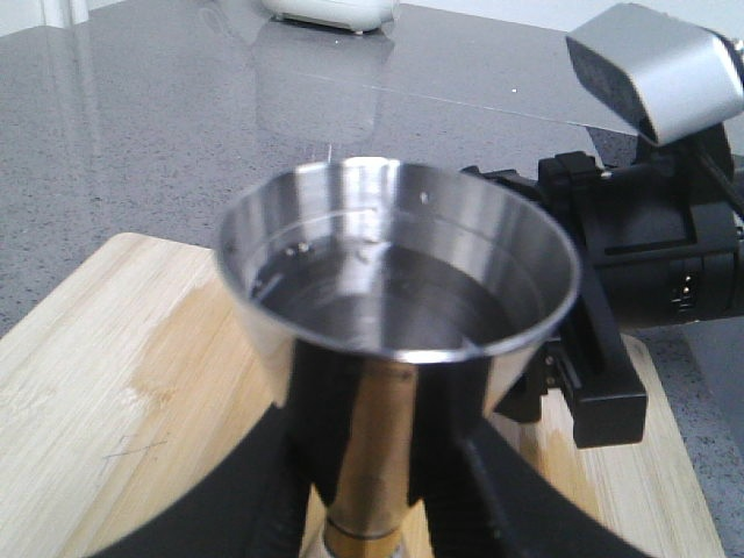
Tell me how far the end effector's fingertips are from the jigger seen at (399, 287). about 0.033 metres
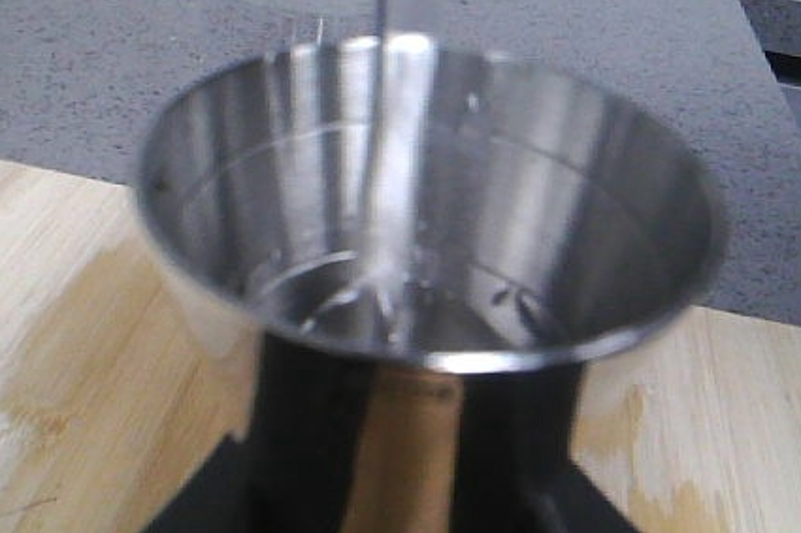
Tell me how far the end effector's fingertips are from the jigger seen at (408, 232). about 0.034 metres
